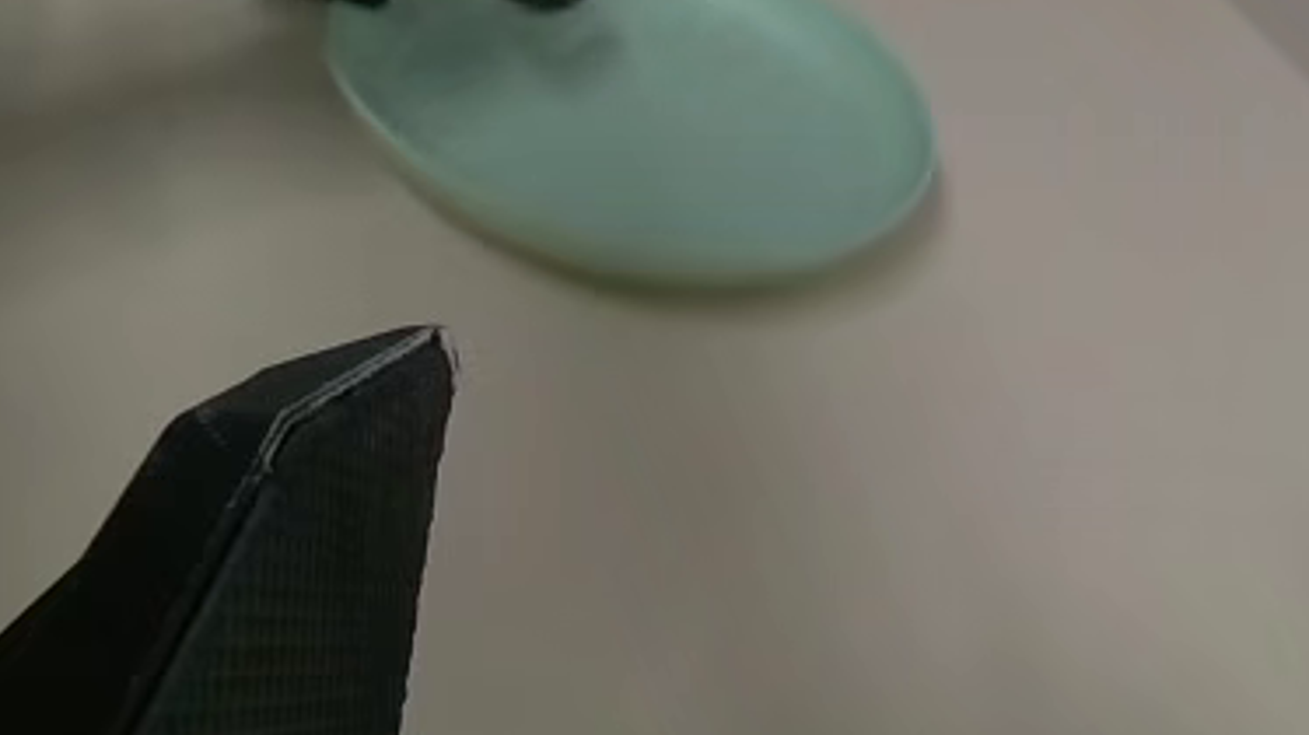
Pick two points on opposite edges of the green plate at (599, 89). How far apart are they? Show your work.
Real span ≈ 18.8 cm
Edge pixels: (354, 7), (921, 197)
Span in the image = √((921 - 354)² + (197 - 7)²) = 598 px
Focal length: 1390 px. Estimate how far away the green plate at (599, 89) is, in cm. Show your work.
Distance = focal length × real span / span in the image = 1390 × 18.8 / 598 = 43.7 cm
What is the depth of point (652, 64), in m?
0.47
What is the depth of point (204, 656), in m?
0.06
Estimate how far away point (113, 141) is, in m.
0.36
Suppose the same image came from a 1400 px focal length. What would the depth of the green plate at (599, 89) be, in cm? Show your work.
Distance = focal length × real span / span in the image = 1400 × 18.8 / 598 = 44.0 cm
